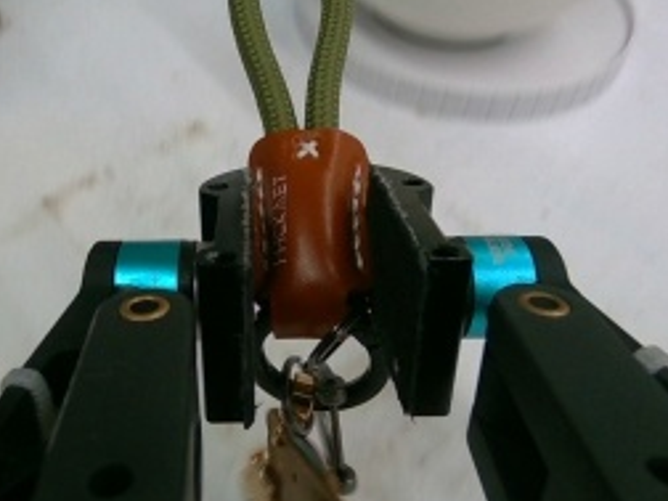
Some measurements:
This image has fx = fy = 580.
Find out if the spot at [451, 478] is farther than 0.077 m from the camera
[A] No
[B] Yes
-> [B]
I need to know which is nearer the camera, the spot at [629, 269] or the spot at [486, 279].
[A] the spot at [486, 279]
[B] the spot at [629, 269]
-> [A]
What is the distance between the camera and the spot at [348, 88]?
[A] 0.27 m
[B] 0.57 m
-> [A]
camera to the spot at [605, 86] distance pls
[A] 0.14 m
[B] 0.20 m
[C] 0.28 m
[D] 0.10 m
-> [C]
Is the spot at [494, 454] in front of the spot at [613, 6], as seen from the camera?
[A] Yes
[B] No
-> [A]
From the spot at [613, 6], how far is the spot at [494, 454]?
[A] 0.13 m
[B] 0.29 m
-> [B]
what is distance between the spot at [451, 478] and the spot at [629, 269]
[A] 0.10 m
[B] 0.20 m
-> [A]
